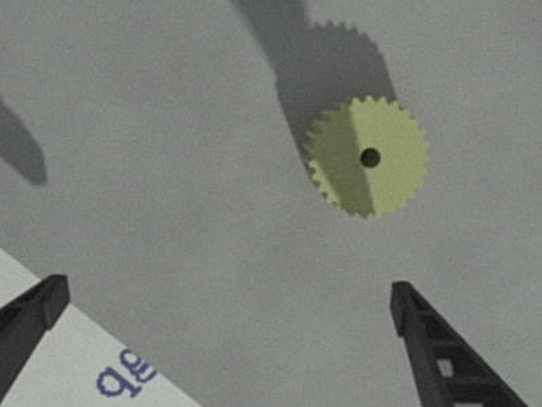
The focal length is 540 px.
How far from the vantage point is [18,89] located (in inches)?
7.97

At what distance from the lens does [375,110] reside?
185mm

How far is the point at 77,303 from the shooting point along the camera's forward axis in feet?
0.716

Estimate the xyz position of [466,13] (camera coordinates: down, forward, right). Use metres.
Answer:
(-0.074, 0.203, 0.076)

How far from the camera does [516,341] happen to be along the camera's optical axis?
0.228m

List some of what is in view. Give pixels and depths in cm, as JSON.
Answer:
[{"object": "gear", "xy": [383, 163], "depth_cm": 18.9}]

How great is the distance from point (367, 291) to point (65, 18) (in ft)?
0.513

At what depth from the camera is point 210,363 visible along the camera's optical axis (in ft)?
0.738

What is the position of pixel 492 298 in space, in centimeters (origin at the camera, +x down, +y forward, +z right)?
(3.9, 22.4, 9.2)

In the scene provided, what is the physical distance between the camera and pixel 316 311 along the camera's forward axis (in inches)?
8.76

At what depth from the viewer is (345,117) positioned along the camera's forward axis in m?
0.185

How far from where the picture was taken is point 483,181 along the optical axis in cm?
21.5
